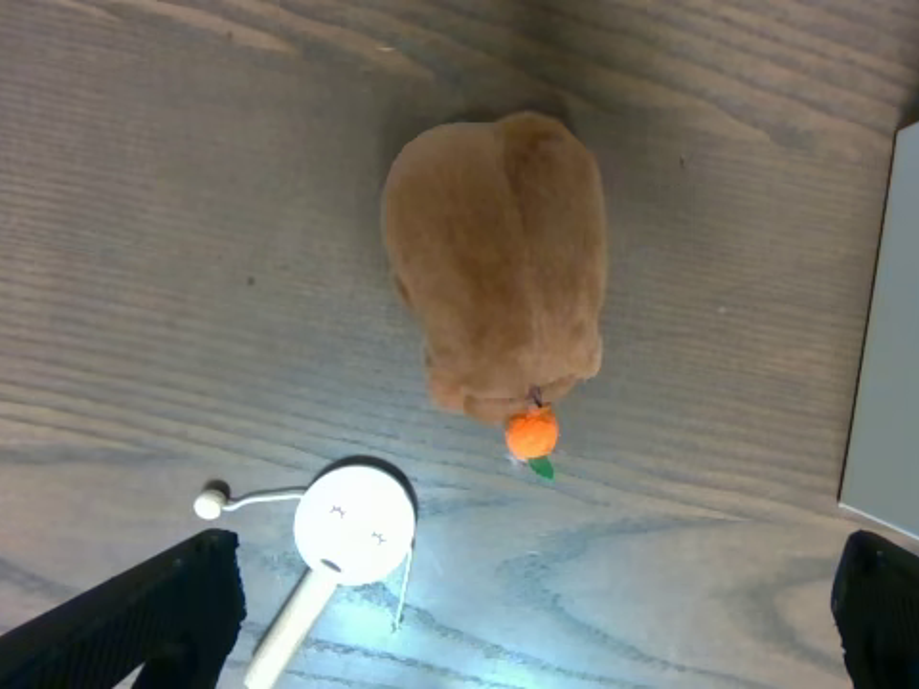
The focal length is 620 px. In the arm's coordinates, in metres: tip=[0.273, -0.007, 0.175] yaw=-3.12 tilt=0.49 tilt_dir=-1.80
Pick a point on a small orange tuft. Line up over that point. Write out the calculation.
Small orange tuft: at (531, 429)
Going straight down, the gripper lands at: (471, 427)
Gap right in the image ≈ 0.020 m
Gap up in the image ≈ 0.005 m
Image right, in the arm's axes = (cos(yaw), sin(yaw)) = (cos(-3.12), sin(-3.12)) = (-1.000, -0.022)
Image up, in the arm's axes = (-sin(yaw), cos(yaw)) = (0.022, -1.000)
Move = gap right · image right + gap up · image up = 0.020 · (-1.000, -0.022) + 0.005 · (0.022, -1.000) = (-0.020, -0.005) m
Goal = tip + move = (0.273, -0.007) + (-0.020, -0.005) = (0.253, -0.012) m
Length of the move = √((-0.020)² + (-0.005)²) = 0.021 m
Lined up already (within 0.02 m)? 0.021 ≥ 0.02, so no
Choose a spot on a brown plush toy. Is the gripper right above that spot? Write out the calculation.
Brown plush toy: at (493, 188)
Going straight down, the gripper lands at: (471, 427)
Gap right in the image ≈ 0.002 m
Gap up in the image ≈ 0.085 m
Image right, in the arm's axes = (cos(yaw), sin(yaw)) = (cos(-3.12), sin(-3.12)) = (-1.000, -0.022)
Image up, in the arm's axes = (-sin(yaw), cos(yaw)) = (0.022, -1.000)
Move = gap right · image right + gap up · image up = 0.002 · (-1.000, -0.022) + 0.085 · (0.022, -1.000) = (0.000, -0.085) m
Goal = tip + move = (0.273, -0.007) + (0.000, -0.085) = (0.273, -0.092) m
Length of the move = √(0.000² + (-0.085)²) = 0.085 m
Lined up (within 0.02 m)? 0.085 ≥ 0.02, so no
